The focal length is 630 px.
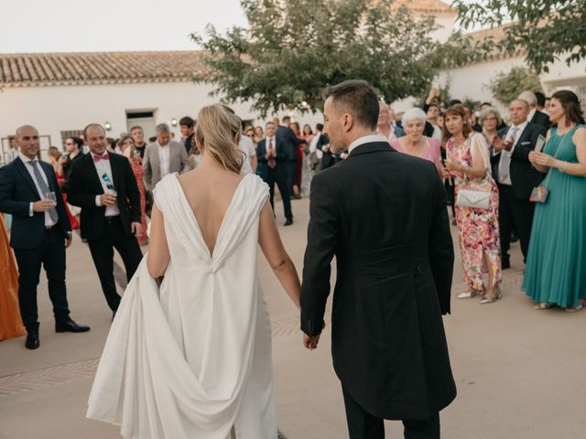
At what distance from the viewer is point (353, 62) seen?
16.5m

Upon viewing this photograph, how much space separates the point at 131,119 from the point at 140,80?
5.64 ft

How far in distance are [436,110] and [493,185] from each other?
151 inches

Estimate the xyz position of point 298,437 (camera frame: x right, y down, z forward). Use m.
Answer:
(0.04, 1.34, 3.89)

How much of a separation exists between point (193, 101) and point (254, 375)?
84.6 ft

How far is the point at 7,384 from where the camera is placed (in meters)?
5.21

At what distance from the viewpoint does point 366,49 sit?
16812mm

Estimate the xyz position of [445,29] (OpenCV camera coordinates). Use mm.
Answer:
(9006, -11224, 37406)

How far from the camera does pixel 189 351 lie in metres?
3.29

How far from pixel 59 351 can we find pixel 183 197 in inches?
137

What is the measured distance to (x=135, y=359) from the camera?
338cm

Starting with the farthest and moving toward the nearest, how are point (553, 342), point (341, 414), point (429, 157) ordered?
point (429, 157)
point (553, 342)
point (341, 414)

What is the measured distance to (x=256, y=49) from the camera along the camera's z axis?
1705cm

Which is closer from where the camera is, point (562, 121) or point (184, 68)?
point (562, 121)

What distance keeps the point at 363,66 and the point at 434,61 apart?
7.70 feet

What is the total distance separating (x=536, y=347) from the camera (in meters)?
5.12

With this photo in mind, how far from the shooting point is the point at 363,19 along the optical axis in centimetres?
1800

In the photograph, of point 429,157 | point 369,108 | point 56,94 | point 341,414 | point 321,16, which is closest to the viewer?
point 369,108

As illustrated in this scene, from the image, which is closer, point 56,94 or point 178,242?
point 178,242

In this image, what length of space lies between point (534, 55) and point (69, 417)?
23.0 feet

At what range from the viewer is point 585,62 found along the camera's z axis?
71.6ft

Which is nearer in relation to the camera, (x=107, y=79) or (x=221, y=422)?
(x=221, y=422)

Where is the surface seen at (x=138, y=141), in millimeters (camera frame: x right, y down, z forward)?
(-3120, -1583, 12805)
